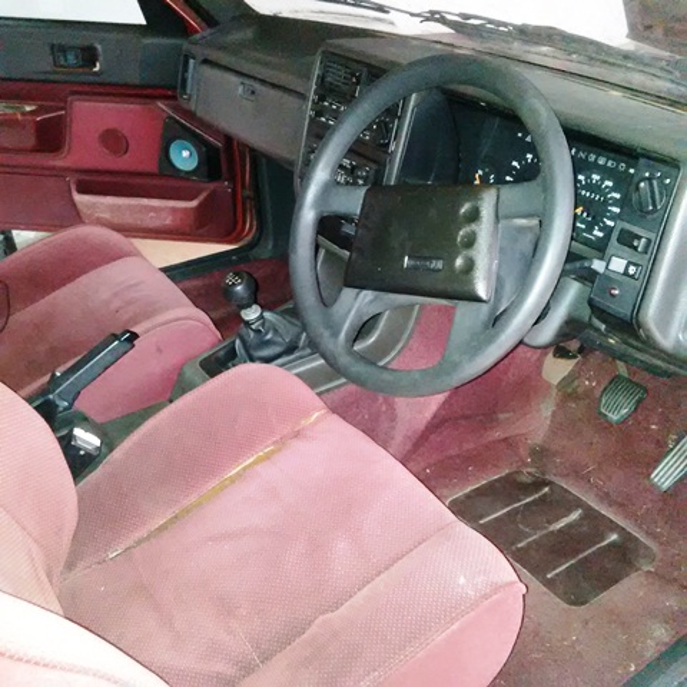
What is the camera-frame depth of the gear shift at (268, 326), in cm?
122.5
